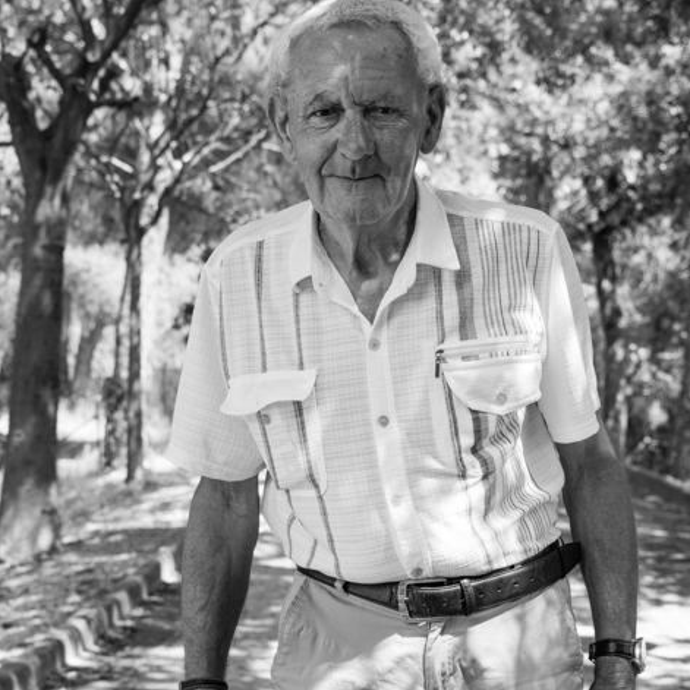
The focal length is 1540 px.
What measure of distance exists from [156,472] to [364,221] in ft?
62.8

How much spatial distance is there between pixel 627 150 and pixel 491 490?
18762 millimetres

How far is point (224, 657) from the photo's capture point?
3018 millimetres

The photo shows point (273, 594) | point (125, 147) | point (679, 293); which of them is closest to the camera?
point (273, 594)

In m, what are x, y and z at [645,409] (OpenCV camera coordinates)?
(7.49, 1.61, 38.28)

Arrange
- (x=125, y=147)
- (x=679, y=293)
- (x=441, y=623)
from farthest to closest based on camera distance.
1. (x=679, y=293)
2. (x=125, y=147)
3. (x=441, y=623)

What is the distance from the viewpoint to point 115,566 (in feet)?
38.9

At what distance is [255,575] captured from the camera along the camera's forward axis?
12.4 m

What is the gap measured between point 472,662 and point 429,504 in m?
0.29

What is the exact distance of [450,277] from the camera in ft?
9.16

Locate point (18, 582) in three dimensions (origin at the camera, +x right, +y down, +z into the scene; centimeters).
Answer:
(-236, 171, 1110)

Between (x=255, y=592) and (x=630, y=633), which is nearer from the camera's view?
(x=630, y=633)

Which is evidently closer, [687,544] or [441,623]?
[441,623]

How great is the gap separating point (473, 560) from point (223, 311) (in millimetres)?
677

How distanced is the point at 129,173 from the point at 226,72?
8.34 ft

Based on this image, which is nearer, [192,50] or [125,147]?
[192,50]

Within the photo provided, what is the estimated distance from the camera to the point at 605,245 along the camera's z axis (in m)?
27.9

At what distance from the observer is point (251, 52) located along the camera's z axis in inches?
829

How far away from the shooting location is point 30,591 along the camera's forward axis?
34.7ft

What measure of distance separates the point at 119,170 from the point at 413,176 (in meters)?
19.6

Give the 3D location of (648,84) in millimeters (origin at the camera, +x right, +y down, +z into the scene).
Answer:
(4185, -3597, 21312)

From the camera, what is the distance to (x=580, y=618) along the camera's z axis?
1003 centimetres

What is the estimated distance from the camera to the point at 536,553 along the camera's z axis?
2777 mm
